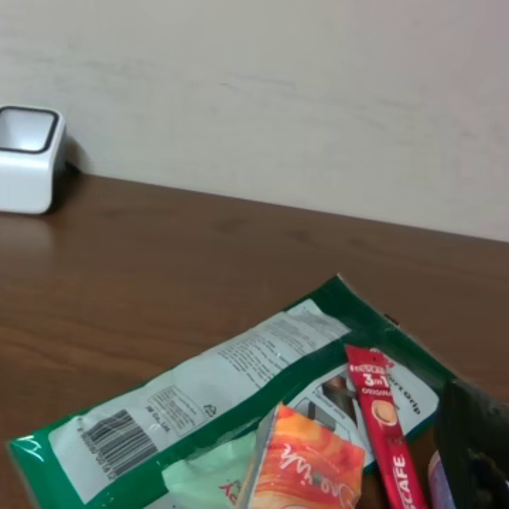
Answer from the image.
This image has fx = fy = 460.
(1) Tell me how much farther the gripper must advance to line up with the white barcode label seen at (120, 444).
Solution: 11.8 centimeters
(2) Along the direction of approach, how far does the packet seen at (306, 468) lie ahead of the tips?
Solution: 7.6 centimeters
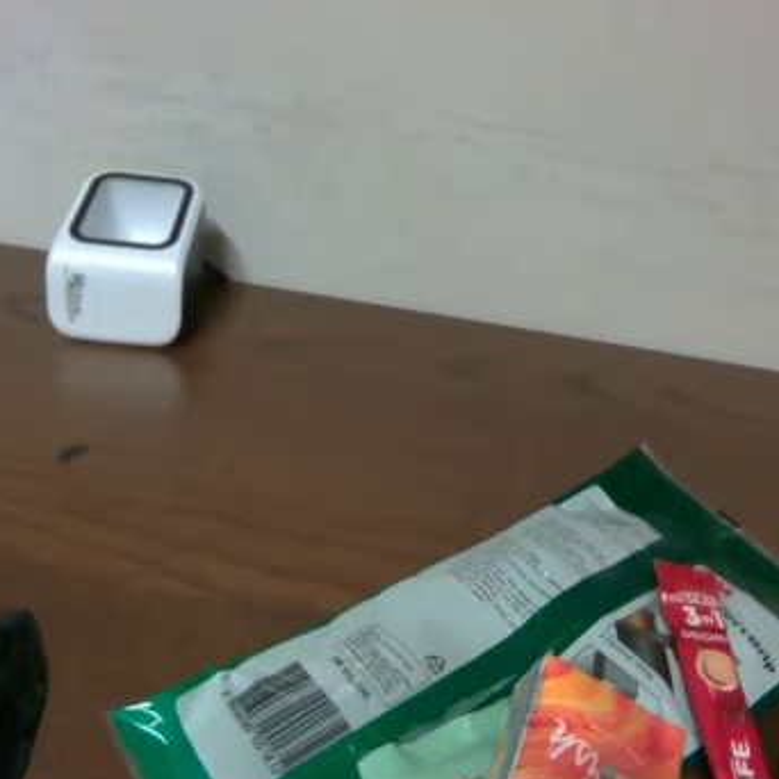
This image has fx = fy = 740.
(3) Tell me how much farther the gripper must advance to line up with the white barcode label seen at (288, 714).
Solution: 11.9 centimeters
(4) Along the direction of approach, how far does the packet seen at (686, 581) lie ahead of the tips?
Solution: 18.4 centimeters
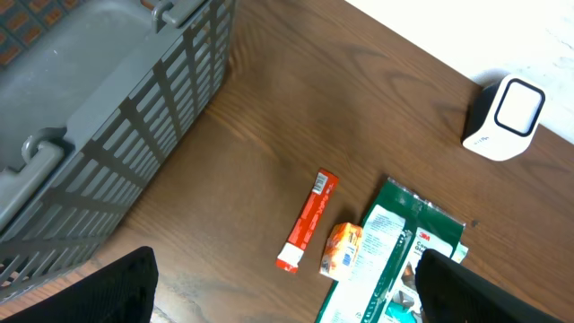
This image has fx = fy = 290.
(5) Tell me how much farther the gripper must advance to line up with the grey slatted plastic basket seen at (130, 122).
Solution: 14.0 centimeters
